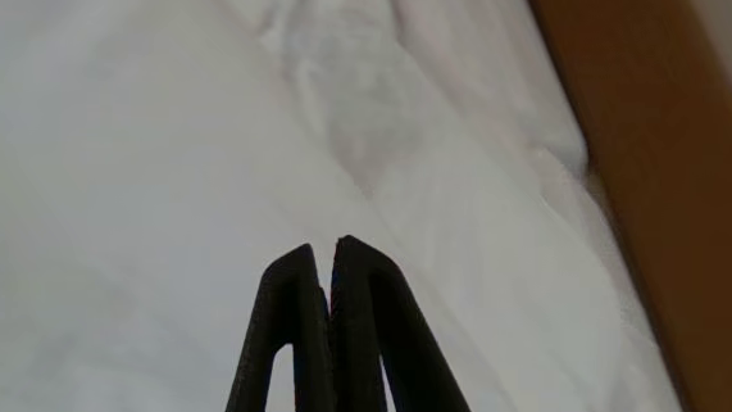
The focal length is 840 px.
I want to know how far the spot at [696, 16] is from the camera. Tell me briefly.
190.8cm or so.
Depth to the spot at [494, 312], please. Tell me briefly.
Maybe 77.3cm.
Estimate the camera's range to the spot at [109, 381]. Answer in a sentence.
The camera is 33.5cm from the spot at [109, 381].
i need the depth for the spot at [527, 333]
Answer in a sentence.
It's about 82.5cm away.
